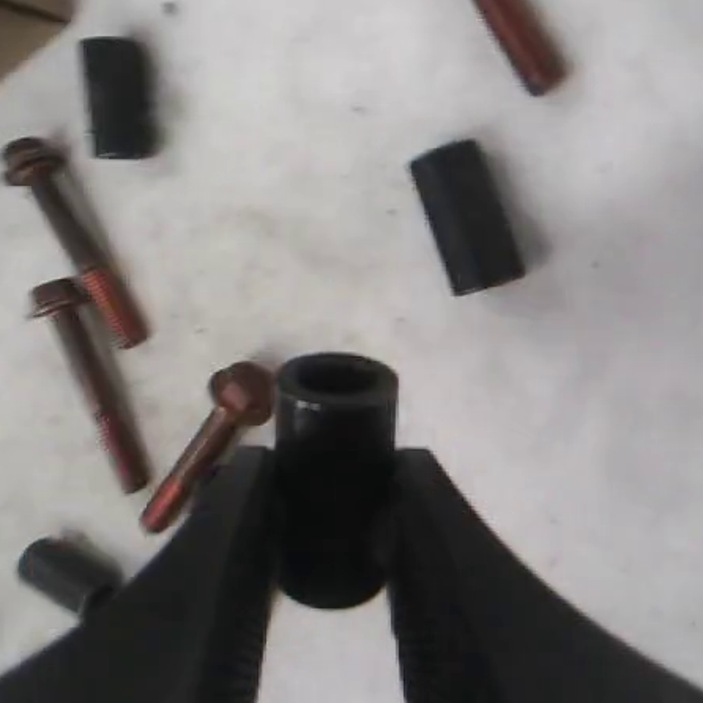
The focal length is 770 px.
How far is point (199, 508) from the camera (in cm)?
9.6
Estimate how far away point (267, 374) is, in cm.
22.2
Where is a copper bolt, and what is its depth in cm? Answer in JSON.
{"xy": [32, 163], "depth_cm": 24.3}
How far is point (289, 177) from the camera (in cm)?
21.2
